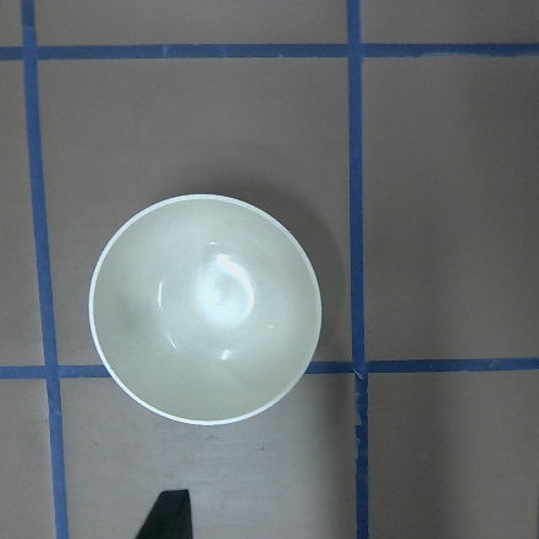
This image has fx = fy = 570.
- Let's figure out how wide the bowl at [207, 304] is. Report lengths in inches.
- around 6.0 inches
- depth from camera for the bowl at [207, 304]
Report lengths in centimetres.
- around 43.9 centimetres
